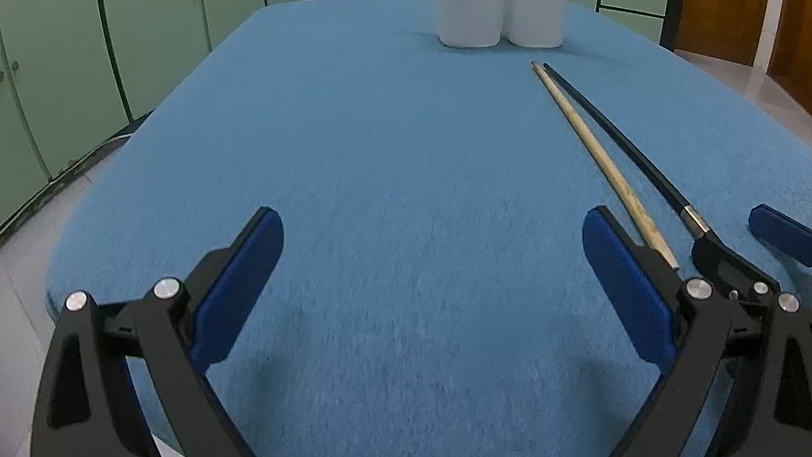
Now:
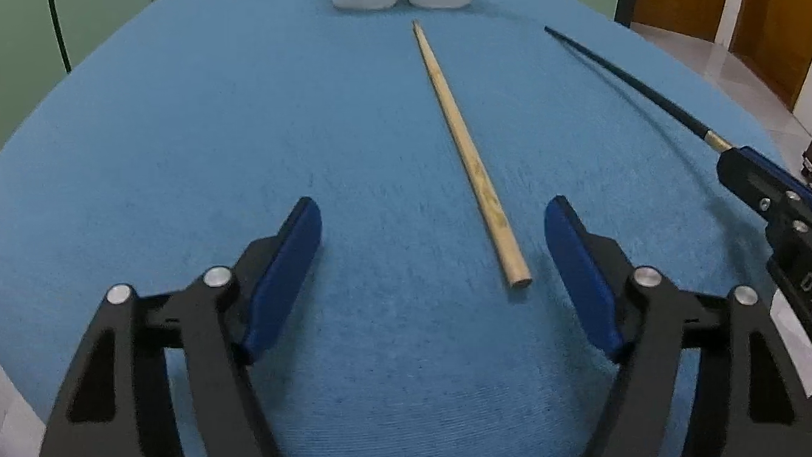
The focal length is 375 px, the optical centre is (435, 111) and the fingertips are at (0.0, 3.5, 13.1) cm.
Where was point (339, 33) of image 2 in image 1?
[448, 69]
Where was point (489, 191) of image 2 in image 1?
[640, 207]
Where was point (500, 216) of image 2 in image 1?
[654, 225]
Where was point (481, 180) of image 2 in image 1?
[633, 199]
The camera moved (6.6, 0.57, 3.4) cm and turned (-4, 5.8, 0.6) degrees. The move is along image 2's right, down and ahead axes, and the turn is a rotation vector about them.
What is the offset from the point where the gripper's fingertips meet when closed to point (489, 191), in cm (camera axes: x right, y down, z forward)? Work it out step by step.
Match in image 1: (640, 207)
Lens distortion: too large to triangulate
Depth by eye ≈ 14.3 cm
Right of the camera = (x - centre x) * depth / focal length = (489 - 435) * 14.3 / 375 = 2.1 cm
Down from the camera = (y - centre y) * depth / focal length = (191 - 111) * 14.3 / 375 = 3.1 cm
Offset = (right, down, depth) - fingertips = (2.1, 3.1, 14.3) - (0.0, 3.5, 13.1) = (2.1, -0.4, 1.2) cm
Is that point where the fingertips would close? maybe
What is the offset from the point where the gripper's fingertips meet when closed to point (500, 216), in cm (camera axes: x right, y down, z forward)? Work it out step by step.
Match in image 1: (654, 225)
Lens distortion: too large to triangulate
Depth by eye ≈ 13.2 cm
Right of the camera ≈ 2.4 cm
Down from the camera ≈ 3.8 cm
Offset = (right, down, depth) - fingertips = (2.4, 3.8, 13.2) - (0.0, 3.5, 13.1) = (2.4, 0.3, 0.1) cm
Is that point where the fingertips would close? maybe
